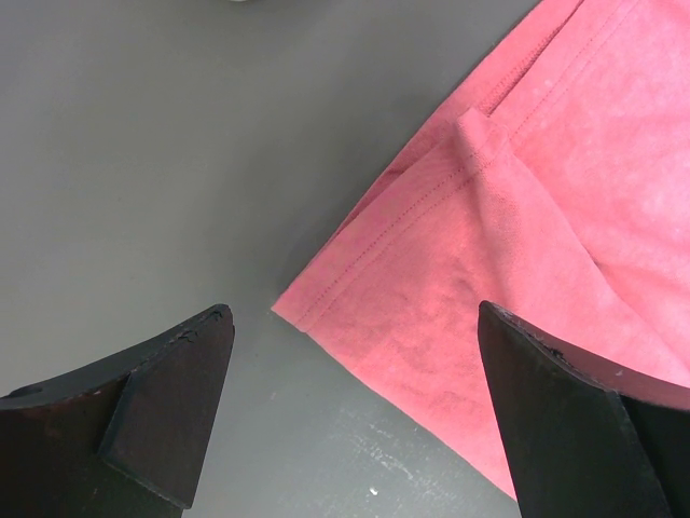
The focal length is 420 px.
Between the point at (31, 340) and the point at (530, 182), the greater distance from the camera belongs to the point at (31, 340).
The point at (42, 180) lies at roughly 19 centimeters from the camera.
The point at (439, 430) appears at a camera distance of 20 centimeters.
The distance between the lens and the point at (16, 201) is 19 centimeters.
